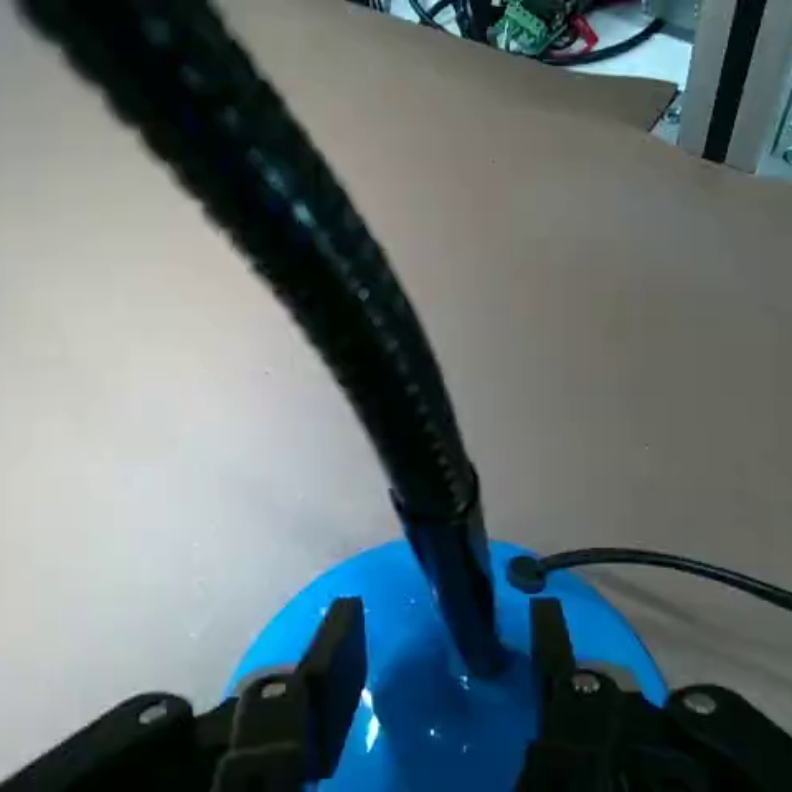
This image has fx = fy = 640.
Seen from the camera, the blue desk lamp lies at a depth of 17.2cm.
